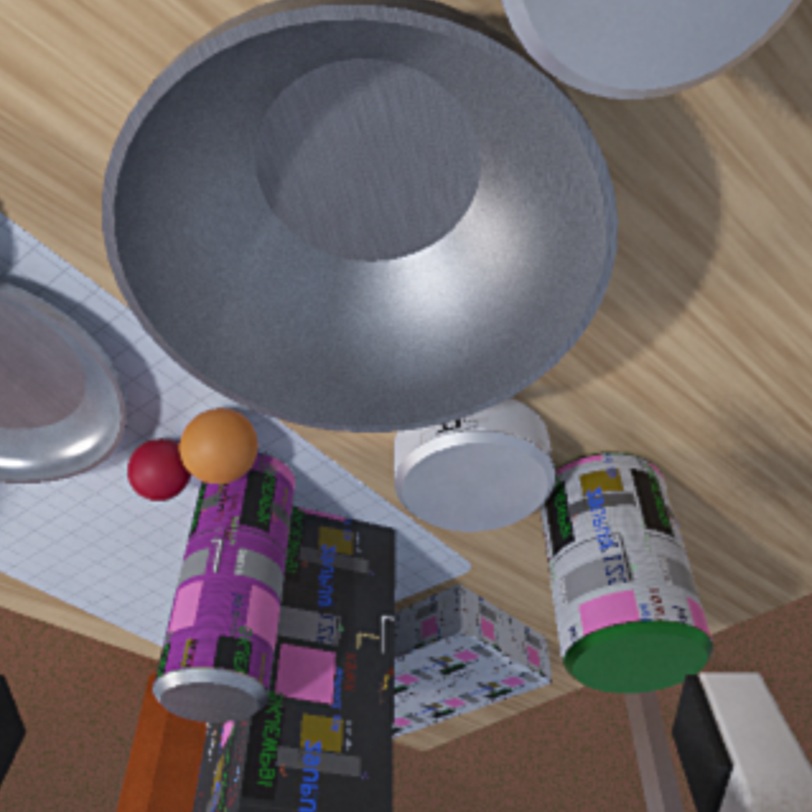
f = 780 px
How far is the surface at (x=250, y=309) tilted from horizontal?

Approx. 56°

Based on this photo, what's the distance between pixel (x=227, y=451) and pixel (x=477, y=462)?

Approx. 0.126 m

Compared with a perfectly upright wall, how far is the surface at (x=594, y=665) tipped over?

Approx. 90°

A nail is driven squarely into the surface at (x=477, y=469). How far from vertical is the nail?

Approx. 0°

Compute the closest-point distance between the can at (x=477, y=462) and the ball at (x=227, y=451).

Approx. 0.073 m

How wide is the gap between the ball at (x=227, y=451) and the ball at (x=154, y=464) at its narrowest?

Approx. 0.007 m

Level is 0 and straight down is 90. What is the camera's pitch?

Approx. 43°

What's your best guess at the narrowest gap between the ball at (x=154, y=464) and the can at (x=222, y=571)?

Approx. 0.007 m

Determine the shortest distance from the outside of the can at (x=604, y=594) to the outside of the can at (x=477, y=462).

Approx. 0.012 m

